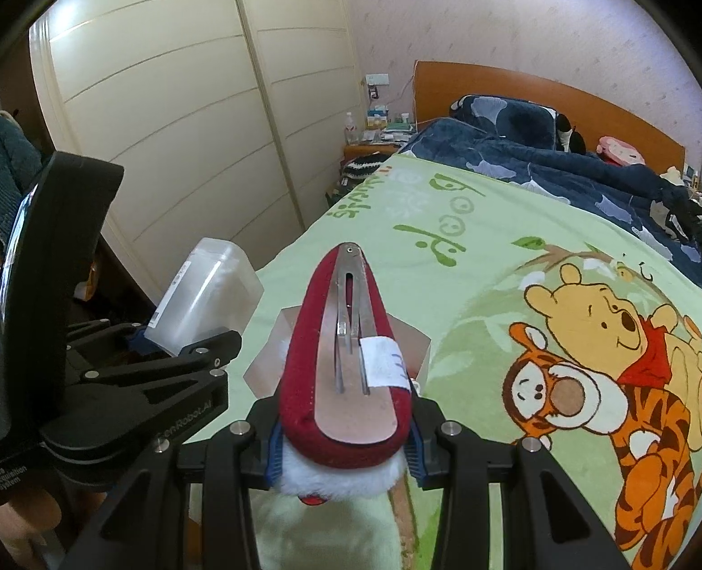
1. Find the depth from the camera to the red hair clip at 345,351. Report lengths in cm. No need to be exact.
approximately 9 centimeters
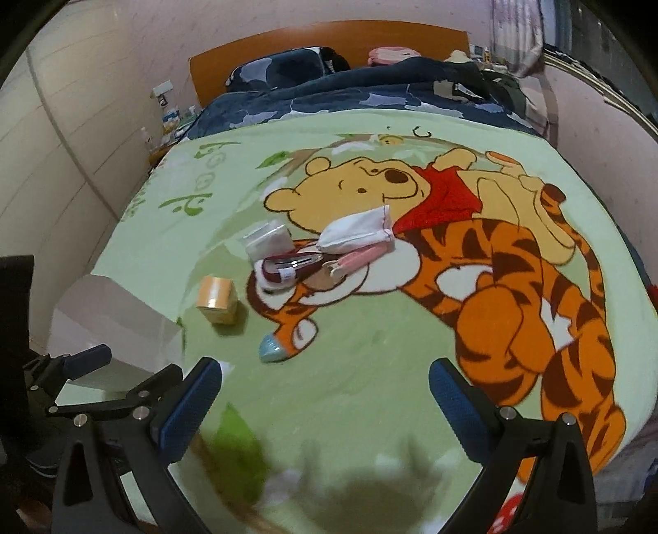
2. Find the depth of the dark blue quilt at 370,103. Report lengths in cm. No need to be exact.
approximately 81 centimeters
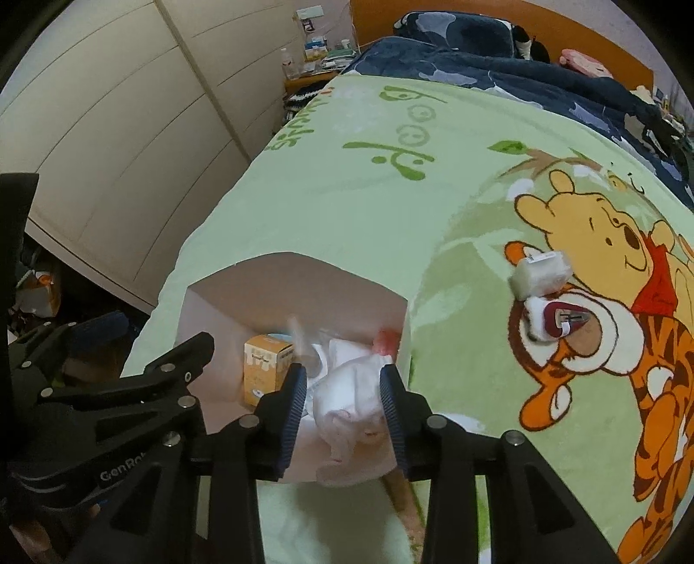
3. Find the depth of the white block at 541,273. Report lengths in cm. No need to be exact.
approximately 27 centimeters
